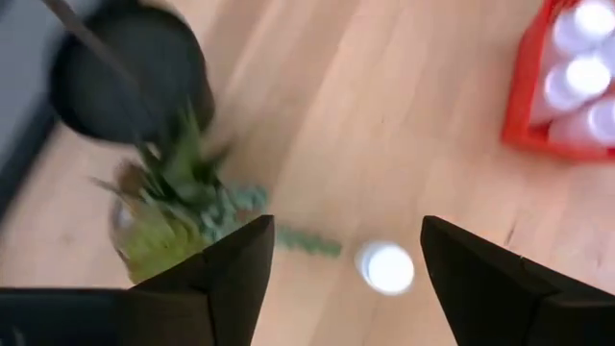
Check: the white cap @ (x=386, y=267) lies to the left of the end effector?
Answer: No
Operator here: in the gripper camera, should I jog up or down to aim at the white cap @ (x=386, y=267)?
Answer: Down
how much further forward from fingertips to the white cap @ (x=386, y=267)
Answer: 0.109 meters
